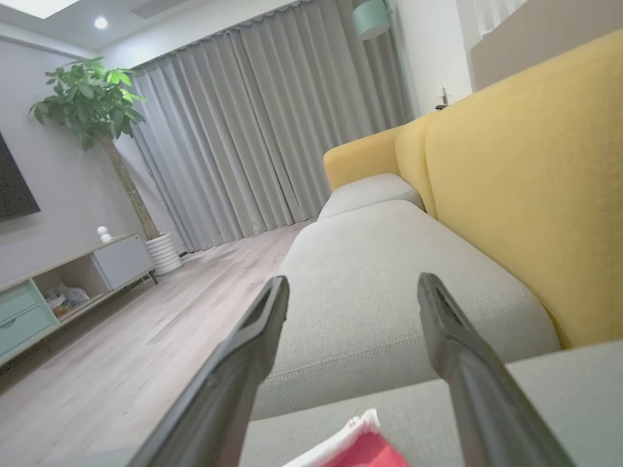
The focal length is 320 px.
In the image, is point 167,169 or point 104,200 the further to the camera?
point 167,169

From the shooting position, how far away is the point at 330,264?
814 millimetres

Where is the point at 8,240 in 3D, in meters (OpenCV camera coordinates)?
(-2.000, 0.053, 2.280)

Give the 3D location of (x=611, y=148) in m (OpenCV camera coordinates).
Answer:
(0.345, -0.100, 0.332)

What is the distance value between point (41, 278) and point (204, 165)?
6.113 ft

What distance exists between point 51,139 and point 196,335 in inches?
91.39

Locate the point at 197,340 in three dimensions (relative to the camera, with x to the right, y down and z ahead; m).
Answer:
(-0.535, 0.510, 1.543)

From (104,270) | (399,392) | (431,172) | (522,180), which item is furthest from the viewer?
(104,270)

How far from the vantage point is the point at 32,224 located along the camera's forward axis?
2.462 metres

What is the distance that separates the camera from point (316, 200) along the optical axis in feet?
11.877

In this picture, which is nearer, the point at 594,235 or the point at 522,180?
the point at 594,235

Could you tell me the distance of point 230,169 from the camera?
3693mm

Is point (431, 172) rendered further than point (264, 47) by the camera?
No

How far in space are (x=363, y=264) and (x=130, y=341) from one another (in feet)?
5.385

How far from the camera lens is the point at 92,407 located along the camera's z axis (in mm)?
1260

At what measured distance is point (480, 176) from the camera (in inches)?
27.96

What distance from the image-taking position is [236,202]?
3.774 metres

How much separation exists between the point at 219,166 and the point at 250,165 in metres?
0.342

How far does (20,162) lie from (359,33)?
276.0 cm

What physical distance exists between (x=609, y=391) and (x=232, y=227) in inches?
149.87

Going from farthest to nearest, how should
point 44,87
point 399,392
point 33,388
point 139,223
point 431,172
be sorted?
point 139,223
point 44,87
point 33,388
point 431,172
point 399,392

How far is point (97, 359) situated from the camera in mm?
1737

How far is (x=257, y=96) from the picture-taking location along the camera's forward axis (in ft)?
11.333
